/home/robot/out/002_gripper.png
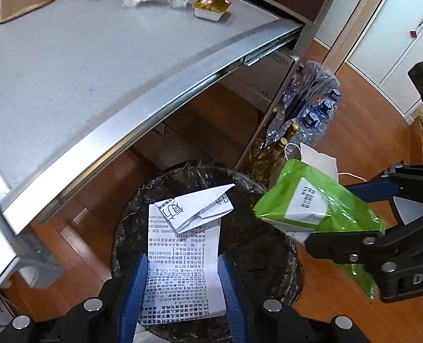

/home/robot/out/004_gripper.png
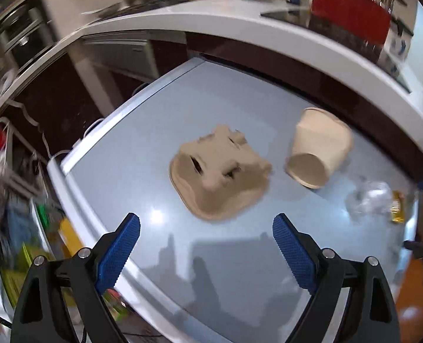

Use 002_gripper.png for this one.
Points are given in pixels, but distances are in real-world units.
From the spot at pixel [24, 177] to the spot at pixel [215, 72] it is fifteen centimetres.
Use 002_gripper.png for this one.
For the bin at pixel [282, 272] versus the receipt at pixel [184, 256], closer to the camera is the receipt.
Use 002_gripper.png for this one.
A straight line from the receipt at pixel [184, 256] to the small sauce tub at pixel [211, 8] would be twenty-four centimetres long.
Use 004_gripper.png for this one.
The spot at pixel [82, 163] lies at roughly twenty-three centimetres from the camera.
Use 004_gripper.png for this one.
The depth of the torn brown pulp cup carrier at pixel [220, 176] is sixteen centimetres.
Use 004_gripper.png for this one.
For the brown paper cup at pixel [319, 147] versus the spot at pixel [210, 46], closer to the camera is the brown paper cup at pixel [319, 147].
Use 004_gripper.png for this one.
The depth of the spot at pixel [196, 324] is thirteen centimetres.
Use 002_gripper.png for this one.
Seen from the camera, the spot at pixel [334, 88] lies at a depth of one hundred five centimetres.
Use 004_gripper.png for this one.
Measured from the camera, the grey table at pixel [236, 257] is sixteen centimetres away.
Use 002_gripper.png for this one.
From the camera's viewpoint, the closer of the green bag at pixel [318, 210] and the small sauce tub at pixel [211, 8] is the green bag.
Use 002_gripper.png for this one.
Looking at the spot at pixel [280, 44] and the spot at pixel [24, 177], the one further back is the spot at pixel [280, 44].
